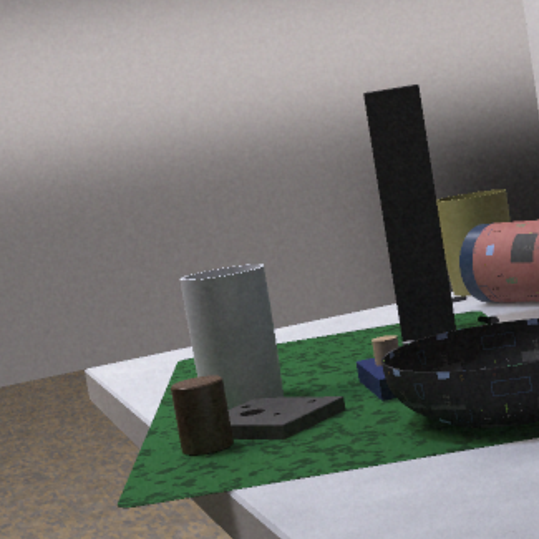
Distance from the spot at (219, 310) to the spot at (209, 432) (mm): 114 mm
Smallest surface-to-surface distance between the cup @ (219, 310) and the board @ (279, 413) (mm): 5 mm
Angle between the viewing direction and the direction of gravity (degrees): 84 degrees
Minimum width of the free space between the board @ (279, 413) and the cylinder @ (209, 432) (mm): 4 mm
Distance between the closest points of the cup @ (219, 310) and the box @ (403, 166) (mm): 90 mm
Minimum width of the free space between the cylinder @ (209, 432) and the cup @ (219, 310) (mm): 71 mm
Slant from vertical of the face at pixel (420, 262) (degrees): 0 degrees
